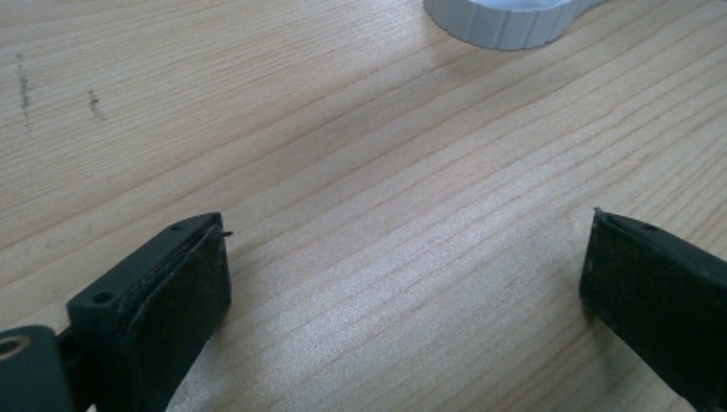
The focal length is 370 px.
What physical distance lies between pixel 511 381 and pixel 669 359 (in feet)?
0.102

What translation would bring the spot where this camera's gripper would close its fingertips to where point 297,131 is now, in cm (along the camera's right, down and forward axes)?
(-3.1, -3.2, 0.7)

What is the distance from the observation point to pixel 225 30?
144 millimetres

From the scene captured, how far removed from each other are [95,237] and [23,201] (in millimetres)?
28

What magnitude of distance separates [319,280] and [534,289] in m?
0.056

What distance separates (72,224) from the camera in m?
0.107

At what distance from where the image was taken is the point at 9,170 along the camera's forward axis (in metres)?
0.116

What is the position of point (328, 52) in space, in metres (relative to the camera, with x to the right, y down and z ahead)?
(-0.013, -0.057, 0.137)

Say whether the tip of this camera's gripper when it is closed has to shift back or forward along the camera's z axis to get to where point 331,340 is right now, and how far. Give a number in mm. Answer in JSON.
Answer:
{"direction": "back", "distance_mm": 22}

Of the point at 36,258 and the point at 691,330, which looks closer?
the point at 691,330

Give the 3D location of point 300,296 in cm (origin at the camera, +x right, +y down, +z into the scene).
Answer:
(-1.6, 2.3, 9.7)

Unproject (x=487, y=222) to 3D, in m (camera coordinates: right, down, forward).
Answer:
(0.035, 0.004, 0.105)

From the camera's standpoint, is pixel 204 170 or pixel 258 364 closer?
pixel 258 364

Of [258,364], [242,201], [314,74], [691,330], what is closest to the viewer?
[691,330]

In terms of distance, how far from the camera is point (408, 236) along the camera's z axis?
0.104 meters

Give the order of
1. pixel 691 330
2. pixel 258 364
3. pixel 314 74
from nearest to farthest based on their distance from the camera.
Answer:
pixel 691 330, pixel 258 364, pixel 314 74

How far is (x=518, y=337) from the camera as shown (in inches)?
3.58

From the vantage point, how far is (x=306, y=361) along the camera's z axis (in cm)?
8.9

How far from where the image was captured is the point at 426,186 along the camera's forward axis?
0.111 metres

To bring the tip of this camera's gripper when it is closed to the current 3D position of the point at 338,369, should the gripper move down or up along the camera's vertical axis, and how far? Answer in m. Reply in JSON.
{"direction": "down", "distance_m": 0.031}

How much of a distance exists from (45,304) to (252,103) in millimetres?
81

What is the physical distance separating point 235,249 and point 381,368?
50 millimetres

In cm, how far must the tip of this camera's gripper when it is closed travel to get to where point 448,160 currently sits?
2.7

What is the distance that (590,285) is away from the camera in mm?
85

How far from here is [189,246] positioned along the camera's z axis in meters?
0.070

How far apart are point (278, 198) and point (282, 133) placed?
0.079ft

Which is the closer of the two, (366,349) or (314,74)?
(366,349)
